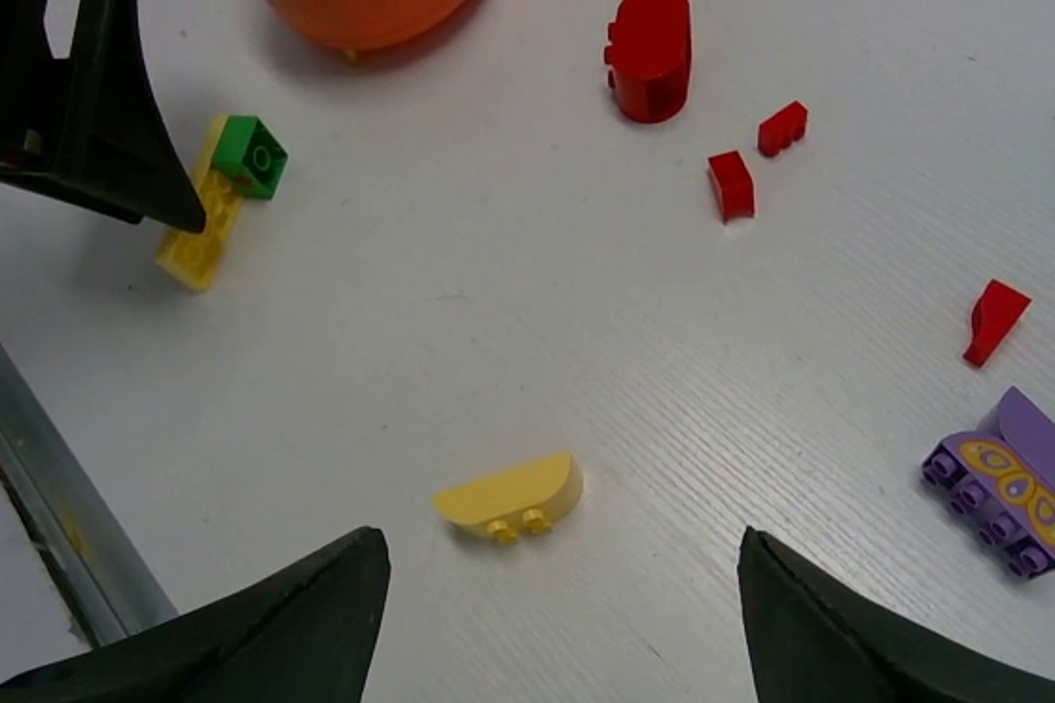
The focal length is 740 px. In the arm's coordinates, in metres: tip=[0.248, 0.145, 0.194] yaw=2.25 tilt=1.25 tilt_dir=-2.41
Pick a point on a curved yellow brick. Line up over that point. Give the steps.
Curved yellow brick: pixel (531, 495)
Where the gripper would land: (643, 649)
Gap right in the picture ≈ -0.043 m
Gap up in the picture ≈ 0.061 m
Picture right, in the arm's axes = (cos(yaw), sin(yaw)) = (cos(2.25), sin(2.25)) = (-0.628, 0.778)
Picture up, in the arm's axes = (-sin(yaw), cos(yaw)) = (-0.778, -0.628)
Move = gap right * picture right + gap up * picture up = -0.043 * (-0.628, 0.778) + 0.061 * (-0.778, -0.628) = (-0.020, -0.072) m
Goal = tip + move = (0.248, 0.145) + (-0.020, -0.072) = (0.228, 0.073) m
Distance to move = sqrt((-0.020)^2 + (-0.072)^2) = 0.075 m
Lined up before the move (within 0.02 m)? 0.075 >= 0.02, so no
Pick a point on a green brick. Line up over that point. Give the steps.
Green brick: pixel (249, 154)
Where the gripper would land: (643, 649)
Gap right in the picture ≈ -0.213 m
Gap up in the picture ≈ 0.267 m
Picture right, in the arm's axes = (cos(yaw), sin(yaw)) = (cos(2.25), sin(2.25)) = (-0.628, 0.778)
Picture up, in the arm's axes = (-sin(yaw), cos(yaw)) = (-0.778, -0.628)
Move = gap right * picture right + gap up * picture up = -0.213 * (-0.628, 0.778) + 0.267 * (-0.778, -0.628) = (-0.074, -0.333) m
Goal = tip + move = (0.248, 0.145) + (-0.074, -0.333) = (0.174, -0.188) m
Distance to move = sqrt((-0.074)^2 + (-0.333)^2) = 0.341 m
Lined up before the move (within 0.02 m)? 0.341 >= 0.02, so no
